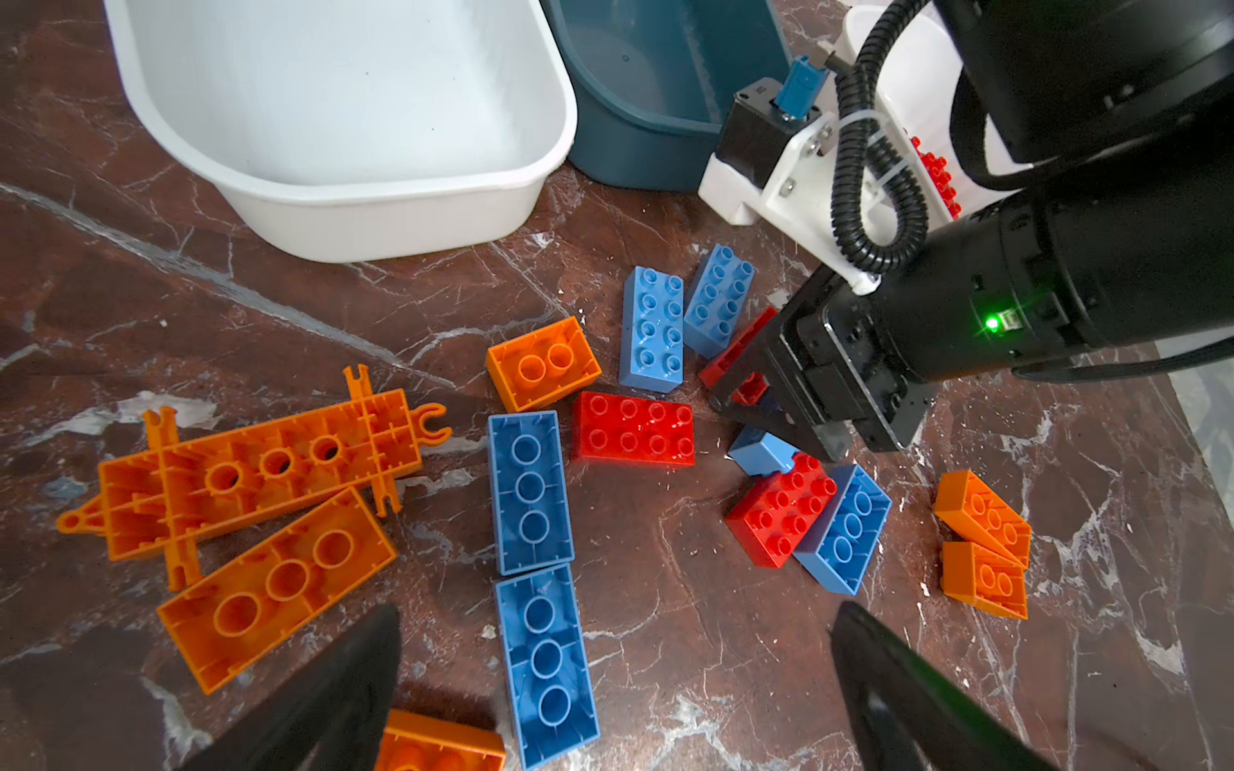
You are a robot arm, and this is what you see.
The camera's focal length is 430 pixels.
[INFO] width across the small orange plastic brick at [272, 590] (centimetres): 3.1
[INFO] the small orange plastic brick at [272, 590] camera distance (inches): 6.0
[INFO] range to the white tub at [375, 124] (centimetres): 23.8
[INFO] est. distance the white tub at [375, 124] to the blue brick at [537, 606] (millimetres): 250
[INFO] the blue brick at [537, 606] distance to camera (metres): 0.185
